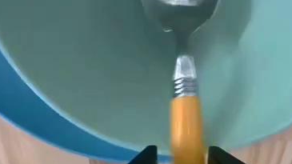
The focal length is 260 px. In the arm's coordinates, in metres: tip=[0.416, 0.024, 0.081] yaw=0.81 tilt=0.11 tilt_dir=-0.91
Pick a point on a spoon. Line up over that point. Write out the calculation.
Spoon: at (181, 88)
Going straight down, the gripper lands at: (187, 159)
Offset right in the picture: about -0.002 m
Offset up in the picture: about 0.025 m
Picture right, in the arm's axes = (cos(yaw), sin(yaw)) = (cos(0.81), sin(0.81)) = (0.689, 0.724)
Picture up, in the arm's axes = (-sin(yaw), cos(yaw)) = (-0.724, 0.689)
Move = offset right * picture right + offset up * picture up = -0.002 * (0.689, 0.724) + 0.025 * (-0.724, 0.689) = (-0.019, 0.016) m
Target = tip + move = (0.416, 0.024) + (-0.019, 0.016) = (0.397, 0.040) m
Length of the move = sqrt((-0.019)^2 + 0.016^2) = 0.025 m
Lined up before the move (within 0.02 m)? 0.025 >= 0.02, so no
